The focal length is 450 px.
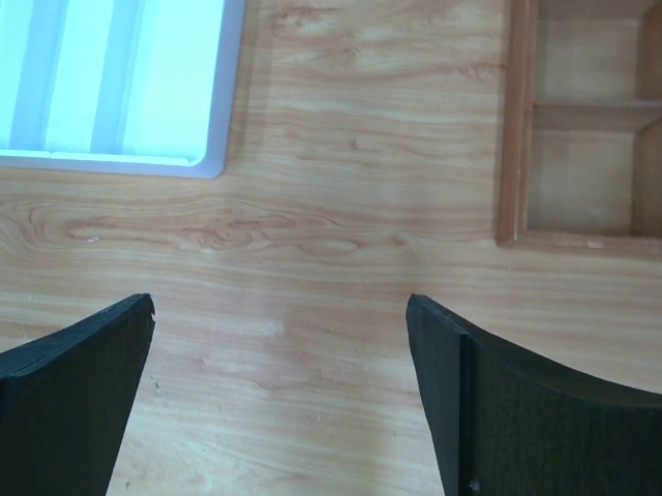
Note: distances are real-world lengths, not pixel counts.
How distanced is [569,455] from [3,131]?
0.496 meters

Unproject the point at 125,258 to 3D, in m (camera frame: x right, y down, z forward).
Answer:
(-0.175, 0.009, 0.365)

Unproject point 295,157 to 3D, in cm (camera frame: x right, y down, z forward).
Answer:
(-2.9, -7.3, 35.6)

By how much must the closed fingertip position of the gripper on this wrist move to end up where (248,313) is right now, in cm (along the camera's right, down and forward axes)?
(-4.8, 3.3, 19.9)

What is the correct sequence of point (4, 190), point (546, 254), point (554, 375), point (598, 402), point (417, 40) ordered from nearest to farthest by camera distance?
point (598, 402) → point (554, 375) → point (546, 254) → point (417, 40) → point (4, 190)

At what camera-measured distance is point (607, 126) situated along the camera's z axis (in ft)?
1.037

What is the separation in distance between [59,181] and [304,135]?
0.748 ft

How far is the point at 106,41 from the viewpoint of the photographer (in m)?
0.388

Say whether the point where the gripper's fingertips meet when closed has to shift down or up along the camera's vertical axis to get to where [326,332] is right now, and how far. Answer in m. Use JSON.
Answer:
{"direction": "down", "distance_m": 0.045}

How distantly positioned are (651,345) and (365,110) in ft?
0.844

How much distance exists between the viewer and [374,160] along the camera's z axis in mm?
348

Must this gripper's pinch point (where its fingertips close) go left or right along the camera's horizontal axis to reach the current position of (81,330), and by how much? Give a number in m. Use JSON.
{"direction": "left", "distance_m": 0.042}

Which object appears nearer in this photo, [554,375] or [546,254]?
[554,375]

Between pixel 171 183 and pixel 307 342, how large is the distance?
0.176 meters

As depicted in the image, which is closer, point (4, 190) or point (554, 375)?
point (554, 375)

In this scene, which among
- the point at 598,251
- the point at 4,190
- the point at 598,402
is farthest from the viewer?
the point at 4,190

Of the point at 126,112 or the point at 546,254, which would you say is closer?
the point at 546,254

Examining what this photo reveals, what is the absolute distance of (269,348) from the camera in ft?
1.122

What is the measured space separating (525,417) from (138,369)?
0.108 m

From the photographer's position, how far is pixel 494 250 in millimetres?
329

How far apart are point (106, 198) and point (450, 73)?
0.997 ft

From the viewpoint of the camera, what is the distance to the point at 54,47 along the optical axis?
1.294 feet

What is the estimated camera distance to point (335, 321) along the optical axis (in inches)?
13.31

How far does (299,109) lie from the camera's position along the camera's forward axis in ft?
1.183

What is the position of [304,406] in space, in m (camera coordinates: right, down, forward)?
(-0.021, 0.119, 0.334)

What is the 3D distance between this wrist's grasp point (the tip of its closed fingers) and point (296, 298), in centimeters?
19.7

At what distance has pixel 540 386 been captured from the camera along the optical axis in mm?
76
